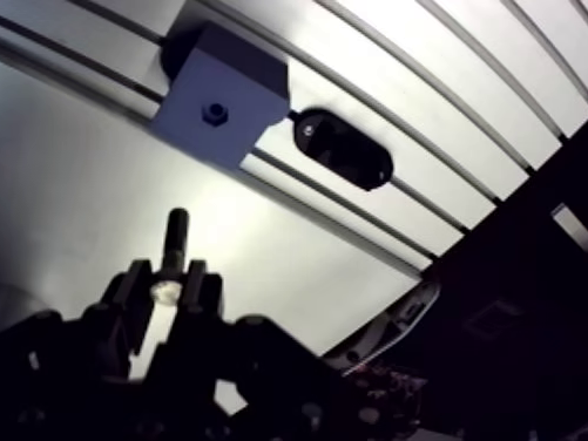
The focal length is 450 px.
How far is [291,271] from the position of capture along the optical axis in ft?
1.629

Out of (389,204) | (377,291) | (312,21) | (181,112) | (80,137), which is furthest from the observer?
(377,291)

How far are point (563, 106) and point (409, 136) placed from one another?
0.164 m

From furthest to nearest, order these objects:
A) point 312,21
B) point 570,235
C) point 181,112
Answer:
point 570,235 > point 312,21 > point 181,112

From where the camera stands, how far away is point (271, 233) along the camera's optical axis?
0.461 meters

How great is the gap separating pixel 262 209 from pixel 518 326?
7.272 feet

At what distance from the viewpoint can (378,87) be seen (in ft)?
1.208

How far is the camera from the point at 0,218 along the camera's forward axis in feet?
1.456

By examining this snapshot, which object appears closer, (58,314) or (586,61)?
(58,314)

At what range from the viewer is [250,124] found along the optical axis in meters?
0.315

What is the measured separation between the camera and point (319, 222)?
45.5cm

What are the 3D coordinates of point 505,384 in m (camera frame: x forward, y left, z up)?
(2.566, -1.401, -1.045)

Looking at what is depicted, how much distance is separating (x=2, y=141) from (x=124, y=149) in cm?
13.7

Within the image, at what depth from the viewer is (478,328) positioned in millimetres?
2173

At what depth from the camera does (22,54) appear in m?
0.336

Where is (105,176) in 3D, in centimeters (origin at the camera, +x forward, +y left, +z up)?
(41.2, 18.4, 4.4)

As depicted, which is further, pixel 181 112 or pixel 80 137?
pixel 80 137

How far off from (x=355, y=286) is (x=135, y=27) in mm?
357

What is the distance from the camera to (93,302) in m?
0.534

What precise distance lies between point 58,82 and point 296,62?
0.695 feet

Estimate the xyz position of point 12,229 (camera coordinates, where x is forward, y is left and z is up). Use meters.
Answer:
(0.454, 0.329, -0.009)

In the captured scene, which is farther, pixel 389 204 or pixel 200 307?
pixel 389 204

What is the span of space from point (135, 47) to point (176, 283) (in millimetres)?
262
